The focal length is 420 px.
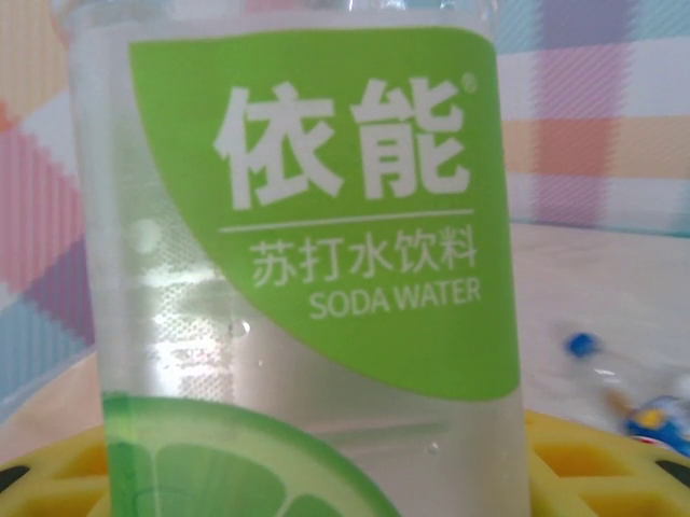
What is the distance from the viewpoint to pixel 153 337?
4.6cm

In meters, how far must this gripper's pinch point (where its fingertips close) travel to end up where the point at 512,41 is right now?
0.521

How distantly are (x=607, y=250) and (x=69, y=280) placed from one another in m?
0.624

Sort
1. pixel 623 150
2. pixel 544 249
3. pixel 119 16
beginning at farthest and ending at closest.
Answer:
pixel 544 249 → pixel 623 150 → pixel 119 16

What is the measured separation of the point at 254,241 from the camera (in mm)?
45

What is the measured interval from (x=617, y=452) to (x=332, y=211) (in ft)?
0.195

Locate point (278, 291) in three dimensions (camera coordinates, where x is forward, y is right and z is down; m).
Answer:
(0.045, -0.006, 0.003)

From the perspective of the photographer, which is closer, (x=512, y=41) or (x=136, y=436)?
(x=136, y=436)

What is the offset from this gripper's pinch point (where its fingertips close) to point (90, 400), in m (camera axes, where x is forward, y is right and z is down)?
(0.205, -0.177, 0.064)

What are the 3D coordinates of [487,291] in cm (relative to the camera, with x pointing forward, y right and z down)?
(4.8, 1.7, 0.4)

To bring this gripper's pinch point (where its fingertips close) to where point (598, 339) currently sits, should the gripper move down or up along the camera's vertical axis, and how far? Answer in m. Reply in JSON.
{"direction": "down", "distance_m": 0.059}

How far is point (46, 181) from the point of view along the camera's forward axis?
12.12 inches

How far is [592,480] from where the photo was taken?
5.8 cm

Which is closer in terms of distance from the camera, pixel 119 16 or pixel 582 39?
pixel 119 16

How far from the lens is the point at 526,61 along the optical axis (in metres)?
0.491

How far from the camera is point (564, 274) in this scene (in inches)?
22.22

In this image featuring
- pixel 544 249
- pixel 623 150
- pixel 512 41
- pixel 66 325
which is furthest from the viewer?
pixel 544 249

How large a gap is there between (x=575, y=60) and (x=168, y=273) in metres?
0.555

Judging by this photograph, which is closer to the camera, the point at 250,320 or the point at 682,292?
the point at 250,320

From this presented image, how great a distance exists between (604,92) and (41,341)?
60.9 centimetres

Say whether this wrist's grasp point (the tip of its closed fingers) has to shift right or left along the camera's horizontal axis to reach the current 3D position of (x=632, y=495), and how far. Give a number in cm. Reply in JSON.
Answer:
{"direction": "right", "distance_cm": 3.9}

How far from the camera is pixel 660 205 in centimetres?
54.8

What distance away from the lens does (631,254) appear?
1.816 ft

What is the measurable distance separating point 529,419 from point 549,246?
59.1 centimetres

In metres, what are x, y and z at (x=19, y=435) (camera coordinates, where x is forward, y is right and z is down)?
(0.272, -0.207, 0.114)

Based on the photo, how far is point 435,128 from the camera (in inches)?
1.81

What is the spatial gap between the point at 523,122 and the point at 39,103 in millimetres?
521
